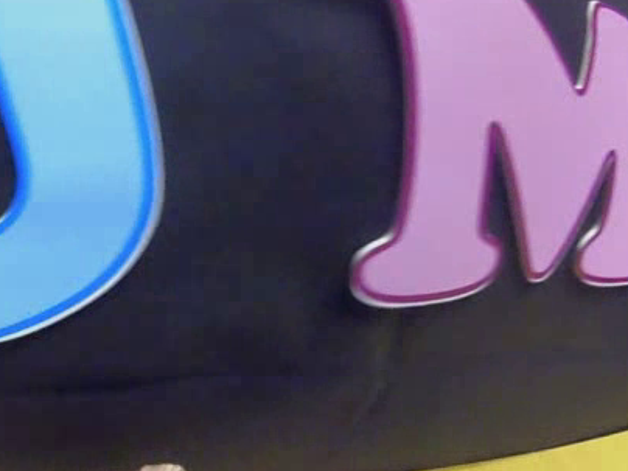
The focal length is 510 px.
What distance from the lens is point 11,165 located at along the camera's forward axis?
21.4 centimetres

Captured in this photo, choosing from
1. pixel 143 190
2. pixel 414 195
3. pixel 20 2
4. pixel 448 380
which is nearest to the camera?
pixel 20 2

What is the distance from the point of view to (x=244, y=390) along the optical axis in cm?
36.8

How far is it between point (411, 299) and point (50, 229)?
23.7cm

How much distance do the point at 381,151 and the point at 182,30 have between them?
0.421 feet

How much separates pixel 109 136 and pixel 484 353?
14.02 inches

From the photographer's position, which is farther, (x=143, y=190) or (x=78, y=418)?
(x=78, y=418)

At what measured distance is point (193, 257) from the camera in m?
0.284

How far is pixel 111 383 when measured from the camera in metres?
0.323

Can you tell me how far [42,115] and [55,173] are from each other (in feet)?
0.113

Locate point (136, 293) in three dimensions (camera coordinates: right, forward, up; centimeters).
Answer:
(-10.6, 28.2, -3.8)

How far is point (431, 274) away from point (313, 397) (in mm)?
155

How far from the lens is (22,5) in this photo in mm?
188

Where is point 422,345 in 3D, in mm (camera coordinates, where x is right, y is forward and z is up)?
(91, 391, -91)

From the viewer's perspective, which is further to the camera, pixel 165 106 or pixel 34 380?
pixel 34 380

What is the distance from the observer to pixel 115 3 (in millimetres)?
204

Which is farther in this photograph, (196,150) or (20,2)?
(196,150)

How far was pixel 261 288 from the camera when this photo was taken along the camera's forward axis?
31.3 cm

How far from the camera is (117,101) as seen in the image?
22.2 cm

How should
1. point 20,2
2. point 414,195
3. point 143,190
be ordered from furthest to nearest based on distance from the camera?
1. point 414,195
2. point 143,190
3. point 20,2

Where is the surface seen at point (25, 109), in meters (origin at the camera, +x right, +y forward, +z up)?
(-0.125, 0.204, 0.076)

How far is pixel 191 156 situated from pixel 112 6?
96 mm

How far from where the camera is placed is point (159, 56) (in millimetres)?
224
